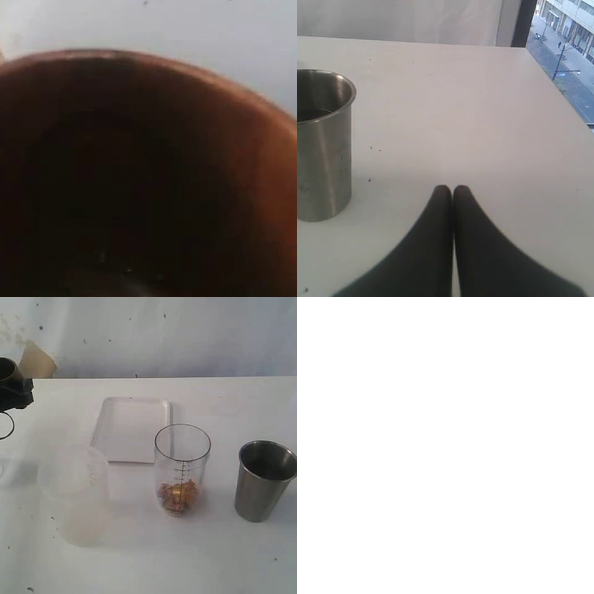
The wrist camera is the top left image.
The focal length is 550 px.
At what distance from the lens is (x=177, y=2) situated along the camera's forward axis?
0.379 metres

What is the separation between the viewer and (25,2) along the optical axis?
34.7 cm

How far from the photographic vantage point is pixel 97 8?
36.3 cm

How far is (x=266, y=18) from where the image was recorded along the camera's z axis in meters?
0.408

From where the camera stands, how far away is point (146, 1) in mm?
371

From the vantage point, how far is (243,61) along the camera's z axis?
429mm

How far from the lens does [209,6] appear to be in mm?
388

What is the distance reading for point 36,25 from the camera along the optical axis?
0.360 m

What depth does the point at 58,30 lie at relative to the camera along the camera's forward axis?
0.367m
